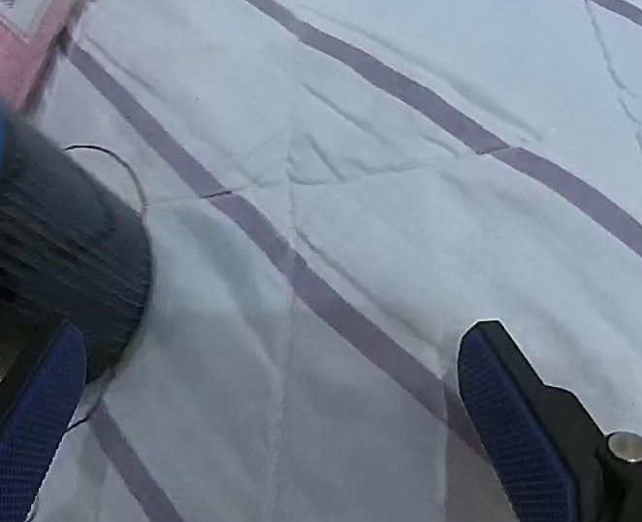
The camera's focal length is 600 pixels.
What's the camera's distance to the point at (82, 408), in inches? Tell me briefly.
It's about 6.1 inches away.
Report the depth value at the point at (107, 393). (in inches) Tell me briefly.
The depth is 6.1 inches.
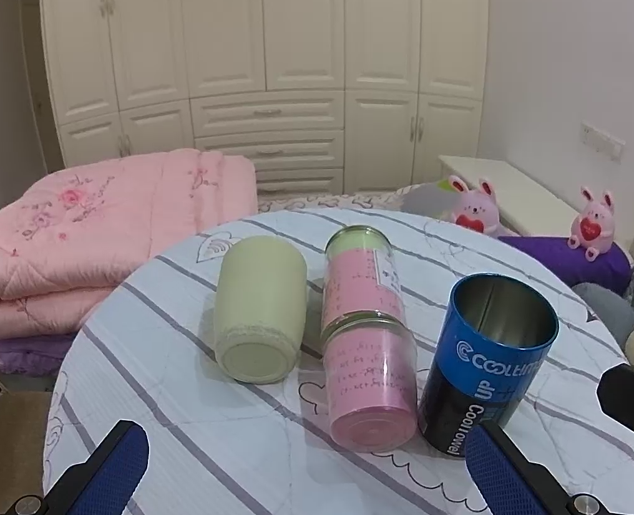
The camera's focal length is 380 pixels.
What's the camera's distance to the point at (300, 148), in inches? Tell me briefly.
It's about 79.4 inches away.
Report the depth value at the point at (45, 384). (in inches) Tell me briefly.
The depth is 33.9 inches.
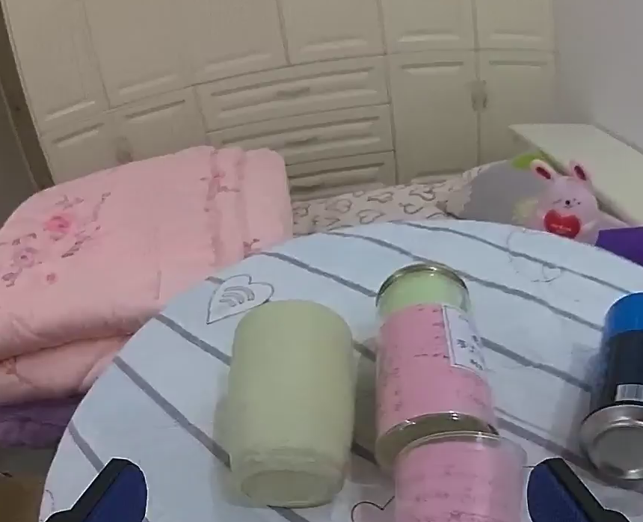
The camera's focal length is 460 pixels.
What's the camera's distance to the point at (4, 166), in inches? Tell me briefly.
It's about 111.7 inches away.
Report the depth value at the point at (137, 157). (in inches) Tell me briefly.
The depth is 76.9 inches.
